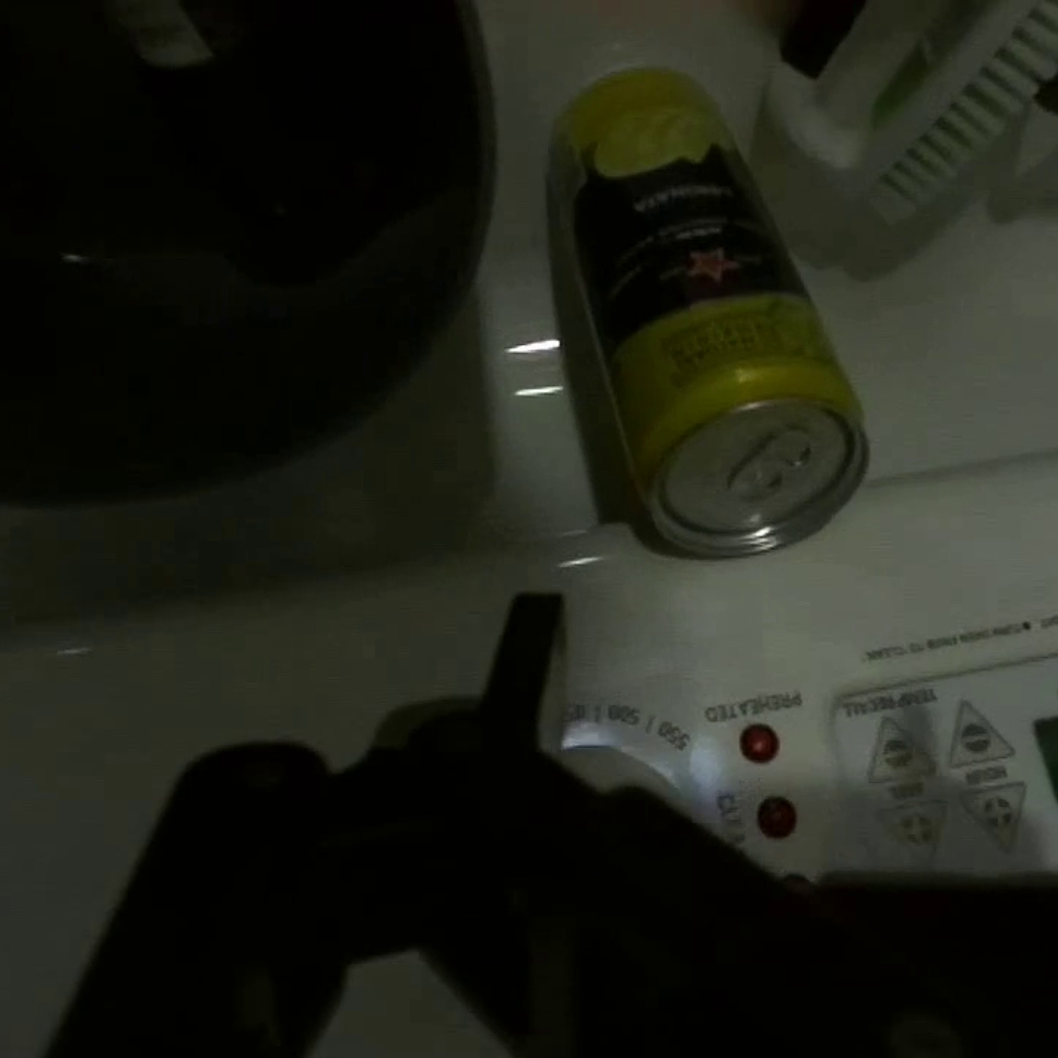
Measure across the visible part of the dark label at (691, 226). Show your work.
Real size ≈ 4.8 cm
Opposite edges: (581, 262), (759, 204)
Size in the image = √((759 − 581)² + (262 − 204)²) = 187 px
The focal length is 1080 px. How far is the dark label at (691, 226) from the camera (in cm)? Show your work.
Distance = focal length × real size / size in the image = 1080 × 4.8 / 187 = 27.7 cm
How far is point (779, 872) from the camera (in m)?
0.249
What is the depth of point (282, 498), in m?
0.353
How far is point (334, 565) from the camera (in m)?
0.352
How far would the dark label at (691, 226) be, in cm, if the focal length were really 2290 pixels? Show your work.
Distance = focal length × real size / size in the image = 2290 × 4.8 / 187 = 58.8 cm
